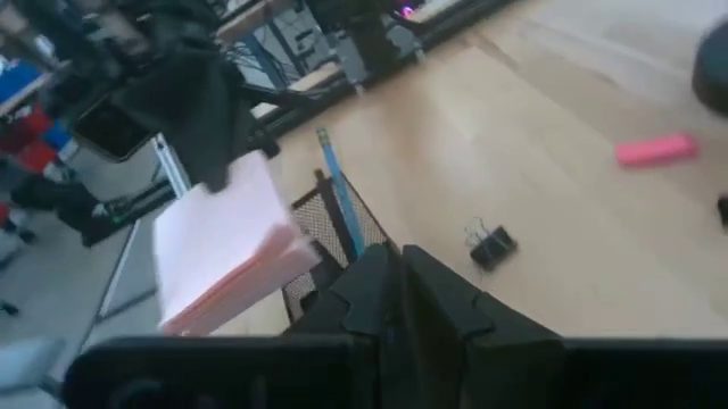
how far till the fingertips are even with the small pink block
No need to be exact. roughly 0.18 m
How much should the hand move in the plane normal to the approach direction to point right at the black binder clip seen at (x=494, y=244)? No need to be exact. 0.09 m to the right; 0.08 m down
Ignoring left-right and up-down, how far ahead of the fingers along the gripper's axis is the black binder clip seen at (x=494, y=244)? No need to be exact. roughly 0.16 m
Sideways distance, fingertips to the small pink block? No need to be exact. 0.22 m to the right
